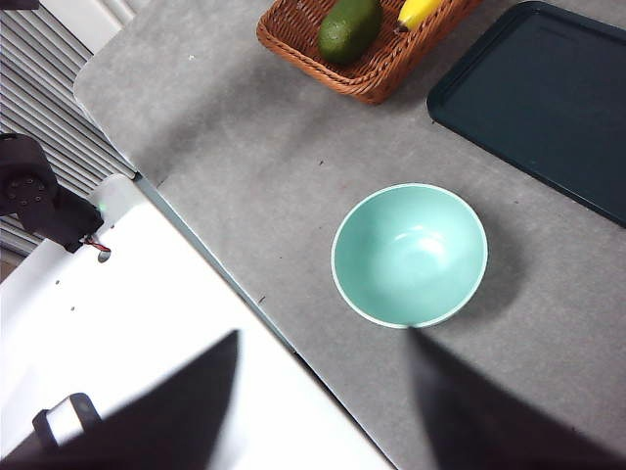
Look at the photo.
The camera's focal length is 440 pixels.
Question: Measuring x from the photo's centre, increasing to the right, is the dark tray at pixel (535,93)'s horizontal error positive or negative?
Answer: Positive

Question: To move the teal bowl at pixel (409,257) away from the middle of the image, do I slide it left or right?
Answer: Right

